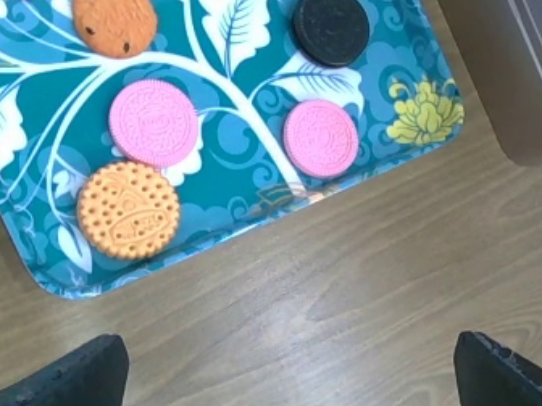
Input: Does the black cookie seen at (x=331, y=23) lie within 40 centimeters of the gripper's fingertips in a direct line? Write 1 for yes and 0 for no.
Output: 1
Input: to line up with the orange cookie seen at (x=126, y=200), should the gripper go left or right?
Output: Left
Input: Is the pink cookie seen at (x=152, y=120) located at a straight-line distance of at most 8.4 centimeters from the gripper's fingertips? Write 1 for yes and 0 for no.
Output: 0
Input: The orange cookie seen at (x=126, y=200) is the goal: which vertical direction on screen gets the black cookie seen at (x=331, y=23) there?
Output: Down
